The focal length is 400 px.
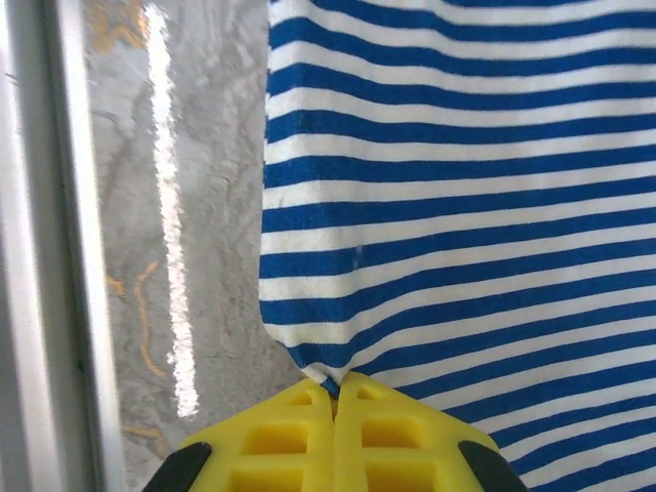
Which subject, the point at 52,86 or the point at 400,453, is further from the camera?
the point at 52,86

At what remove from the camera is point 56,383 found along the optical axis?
0.385 feet

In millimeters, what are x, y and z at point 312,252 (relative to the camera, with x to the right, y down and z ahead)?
(-4, 1, 97)

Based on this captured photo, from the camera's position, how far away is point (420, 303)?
115 mm

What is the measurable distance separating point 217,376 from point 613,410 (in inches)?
4.90

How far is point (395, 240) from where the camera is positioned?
11.1cm

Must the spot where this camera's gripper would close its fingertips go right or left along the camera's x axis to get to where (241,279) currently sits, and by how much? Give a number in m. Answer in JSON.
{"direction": "left", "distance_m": 0.027}

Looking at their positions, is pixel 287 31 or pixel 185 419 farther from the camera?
pixel 185 419

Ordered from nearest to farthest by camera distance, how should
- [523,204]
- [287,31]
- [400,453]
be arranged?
[400,453]
[287,31]
[523,204]

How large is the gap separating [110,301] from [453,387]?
10.4 centimetres

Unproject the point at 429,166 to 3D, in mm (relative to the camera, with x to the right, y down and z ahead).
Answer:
(28, -23, 113)

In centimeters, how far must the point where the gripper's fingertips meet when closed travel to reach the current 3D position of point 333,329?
1.6

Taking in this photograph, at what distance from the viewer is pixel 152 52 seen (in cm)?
11.1

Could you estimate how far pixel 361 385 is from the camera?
85mm

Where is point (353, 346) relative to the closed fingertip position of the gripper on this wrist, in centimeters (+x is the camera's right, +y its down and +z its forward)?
(0.5, -1.0, 0.8)

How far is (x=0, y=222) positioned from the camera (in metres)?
0.11

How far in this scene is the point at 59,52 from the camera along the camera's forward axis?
0.11 m

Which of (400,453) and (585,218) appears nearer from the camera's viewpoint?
(400,453)

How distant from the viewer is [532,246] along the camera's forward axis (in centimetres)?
11.9

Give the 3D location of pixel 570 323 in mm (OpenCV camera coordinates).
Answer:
(74, 24, 122)

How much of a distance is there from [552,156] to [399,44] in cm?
5.6

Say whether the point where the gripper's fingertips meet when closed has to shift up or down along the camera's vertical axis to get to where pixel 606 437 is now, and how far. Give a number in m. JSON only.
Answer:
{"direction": "down", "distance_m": 0.025}

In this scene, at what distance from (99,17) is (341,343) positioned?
0.11 metres

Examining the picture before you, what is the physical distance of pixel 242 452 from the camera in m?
0.06

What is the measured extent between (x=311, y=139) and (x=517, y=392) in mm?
97

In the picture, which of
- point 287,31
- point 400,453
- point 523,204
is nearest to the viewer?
point 400,453

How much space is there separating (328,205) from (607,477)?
126mm
